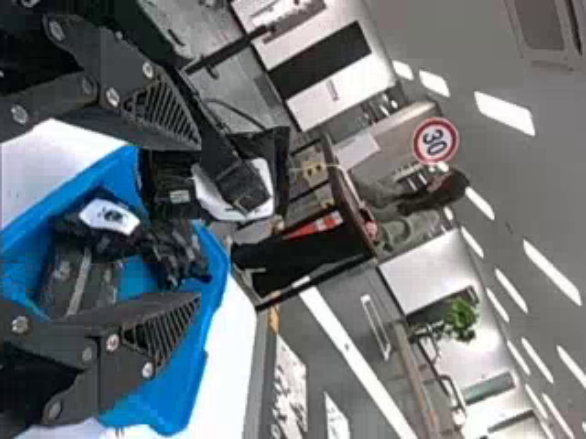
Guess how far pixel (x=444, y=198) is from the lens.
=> 228 centimetres.
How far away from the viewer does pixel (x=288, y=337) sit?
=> 306 centimetres.
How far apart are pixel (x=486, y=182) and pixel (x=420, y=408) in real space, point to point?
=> 386 centimetres.
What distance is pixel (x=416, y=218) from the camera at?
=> 238 centimetres.
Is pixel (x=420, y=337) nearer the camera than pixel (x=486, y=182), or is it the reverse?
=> Pixel (x=486, y=182).
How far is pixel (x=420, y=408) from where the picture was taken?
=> 640 centimetres.
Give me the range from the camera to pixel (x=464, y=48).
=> 434 centimetres.
